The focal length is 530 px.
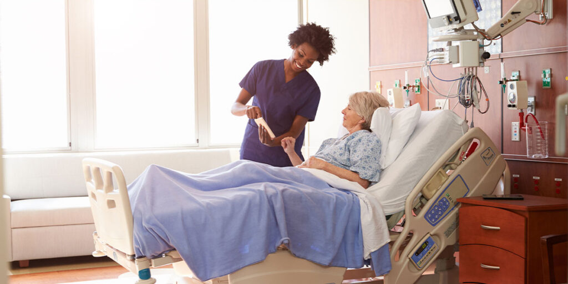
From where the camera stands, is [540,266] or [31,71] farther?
[31,71]

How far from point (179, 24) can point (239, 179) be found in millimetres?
3087

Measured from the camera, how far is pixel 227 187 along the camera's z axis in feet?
7.43

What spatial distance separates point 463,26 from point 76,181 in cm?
313

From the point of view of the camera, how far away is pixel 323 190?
2354mm

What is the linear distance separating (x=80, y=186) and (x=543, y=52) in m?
3.46

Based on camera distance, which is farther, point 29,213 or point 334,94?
point 334,94

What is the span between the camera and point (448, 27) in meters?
2.85

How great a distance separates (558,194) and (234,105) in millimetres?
1786

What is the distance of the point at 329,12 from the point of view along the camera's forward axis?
4746mm

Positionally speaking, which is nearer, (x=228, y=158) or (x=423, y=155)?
(x=423, y=155)

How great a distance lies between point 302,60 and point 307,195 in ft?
2.98

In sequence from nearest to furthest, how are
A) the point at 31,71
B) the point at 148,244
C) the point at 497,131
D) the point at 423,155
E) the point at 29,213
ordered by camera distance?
the point at 148,244
the point at 423,155
the point at 497,131
the point at 29,213
the point at 31,71

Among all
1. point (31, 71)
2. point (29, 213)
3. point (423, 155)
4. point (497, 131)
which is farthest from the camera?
point (31, 71)

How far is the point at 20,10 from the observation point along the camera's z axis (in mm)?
4383

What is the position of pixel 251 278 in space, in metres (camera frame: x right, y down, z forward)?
(-0.13, 0.54, 2.07)

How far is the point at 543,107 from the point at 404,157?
83 centimetres

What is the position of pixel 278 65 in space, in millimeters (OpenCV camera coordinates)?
(-34, -443, 3027)

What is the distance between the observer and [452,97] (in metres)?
3.21

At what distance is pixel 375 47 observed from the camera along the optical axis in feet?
13.2

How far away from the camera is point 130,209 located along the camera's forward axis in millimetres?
1988

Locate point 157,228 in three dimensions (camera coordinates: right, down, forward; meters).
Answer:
(-0.46, 0.31, 1.90)

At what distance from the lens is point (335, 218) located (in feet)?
7.38
